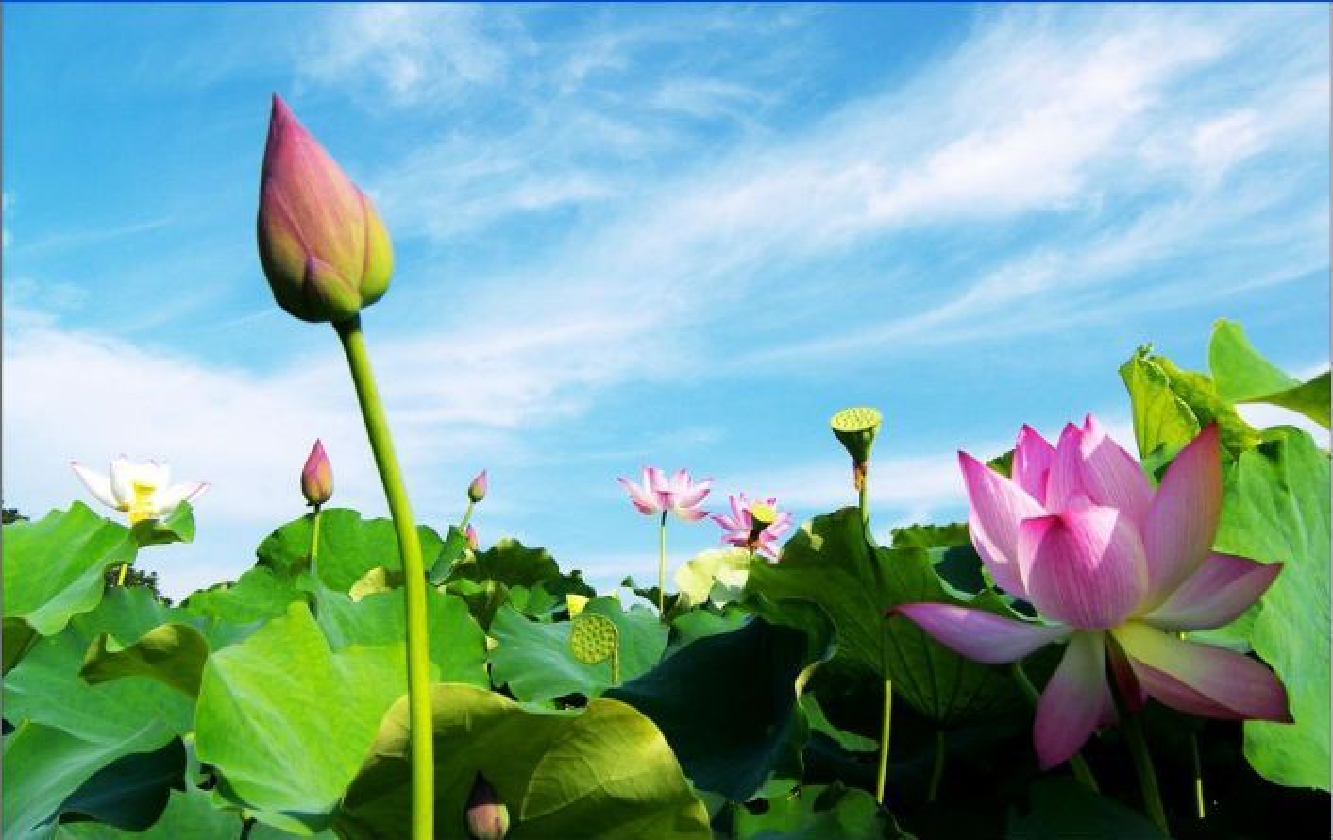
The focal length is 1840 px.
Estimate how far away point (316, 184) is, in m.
0.886
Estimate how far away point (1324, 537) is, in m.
1.130
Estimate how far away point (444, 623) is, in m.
1.434
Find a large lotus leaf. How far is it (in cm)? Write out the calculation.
Location: (1292, 603)
Opposite edges: (1277, 433), (1299, 784)
Span in pixels = sqrt((1299 - 1277)^2 + (784 - 433)^2) = 352 px
True span: about 21.2 cm
Depth = focal length * true span / span in pixels = 1840 * 21.2 / 352 = 110.8 cm
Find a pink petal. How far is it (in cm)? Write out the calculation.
Location: (1184, 516)
Opposite edges: (1156, 604), (1213, 423)
Span in pixels = sqrt((1213 - 1156)^2 + (604 - 423)^2) = 190 px
True span: about 10.1 cm
Depth = focal length * true span / span in pixels = 1840 * 10.1 / 190 = 97.8 cm
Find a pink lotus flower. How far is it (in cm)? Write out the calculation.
Location: (1109, 586)
Opposite edges: (961, 453), (1290, 718)
Span in pixels = sqrt((1290 - 961)^2 + (718 - 453)^2) = 422 px
True span: about 22.7 cm
Depth = focal length * true span / span in pixels = 1840 * 22.7 / 422 = 99.0 cm
